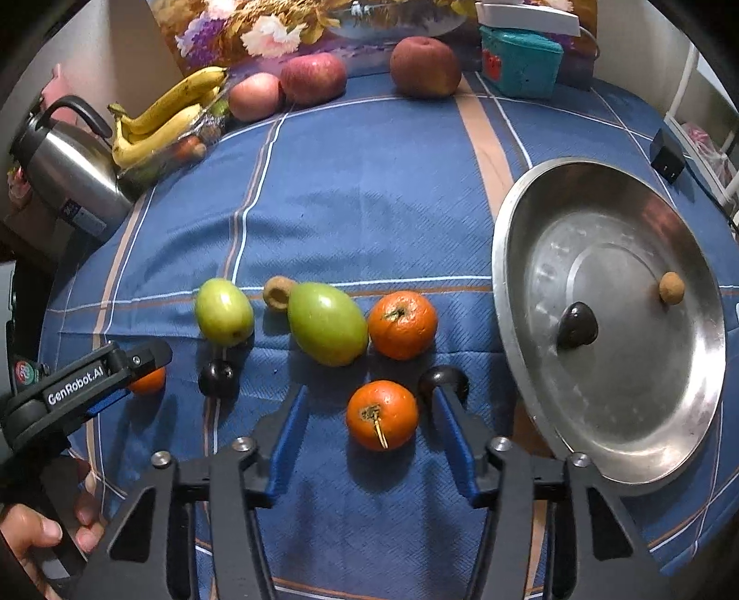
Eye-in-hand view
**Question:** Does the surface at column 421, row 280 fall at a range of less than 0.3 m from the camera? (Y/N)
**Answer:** Y

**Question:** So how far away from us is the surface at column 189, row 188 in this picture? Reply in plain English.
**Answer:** The image puts the surface at column 189, row 188 at a depth of 0.261 m.

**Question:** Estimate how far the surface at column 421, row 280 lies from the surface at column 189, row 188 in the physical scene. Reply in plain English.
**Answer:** As the crow flies, the surface at column 189, row 188 to the surface at column 421, row 280 is 0.281 m.

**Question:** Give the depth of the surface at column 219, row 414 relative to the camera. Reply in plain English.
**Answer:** The range from the camera to the surface at column 219, row 414 is 0.163 m.

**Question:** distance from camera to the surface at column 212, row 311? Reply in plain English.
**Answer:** The z-distance from the camera to the surface at column 212, row 311 is 0.153 m.

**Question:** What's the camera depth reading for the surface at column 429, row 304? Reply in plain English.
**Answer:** The camera's distance to the surface at column 429, row 304 comes out to 0.144 m.

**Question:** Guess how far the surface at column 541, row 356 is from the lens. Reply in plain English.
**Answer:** The depth of the surface at column 541, row 356 is 0.140 m.

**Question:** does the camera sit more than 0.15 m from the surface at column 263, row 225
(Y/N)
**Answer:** Y

